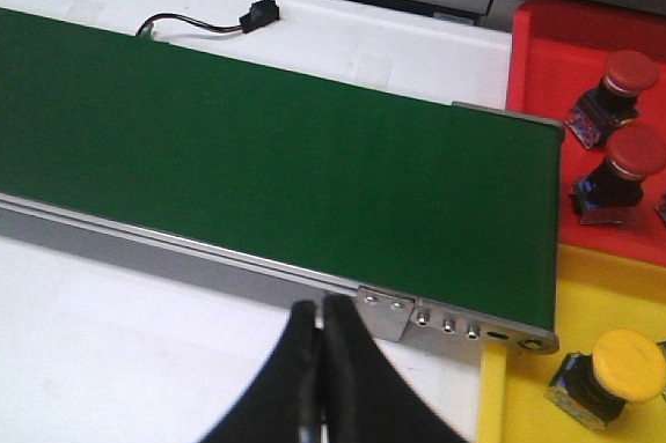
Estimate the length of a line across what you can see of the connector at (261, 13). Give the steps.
True span ≈ 3.9 cm
Edges: (240, 24), (276, 6)
Span in the image = sqrt((276 - 240)^2 + (24 - 6)^2) = 40 px
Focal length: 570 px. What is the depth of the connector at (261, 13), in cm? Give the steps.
Distance from the camera = focal length * true span / span in the image = 570 * 3.9 / 40 = 55.6 cm
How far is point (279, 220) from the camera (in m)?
0.346
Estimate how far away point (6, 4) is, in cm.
54.9
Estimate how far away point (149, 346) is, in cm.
37.2
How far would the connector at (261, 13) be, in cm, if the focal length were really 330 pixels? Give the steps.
Distance from the camera = focal length * true span / span in the image = 330 * 3.9 / 40 = 32.2 cm
